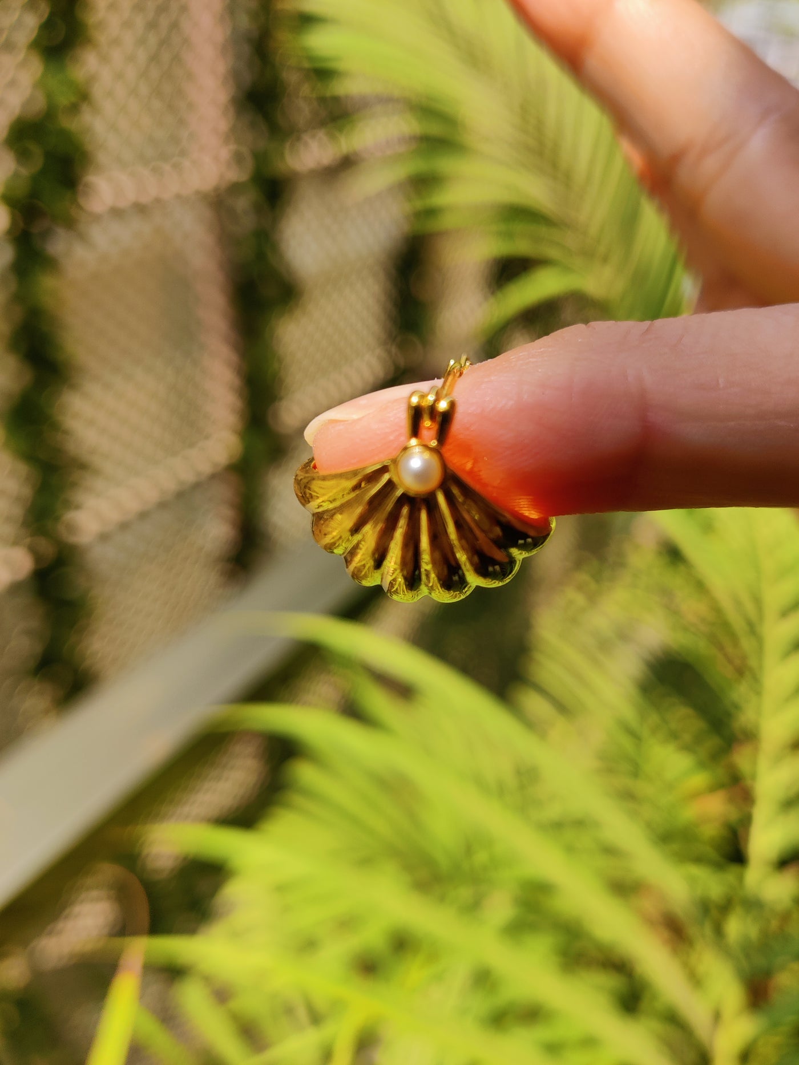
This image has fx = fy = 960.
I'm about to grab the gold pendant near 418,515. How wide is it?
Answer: 1.9 cm
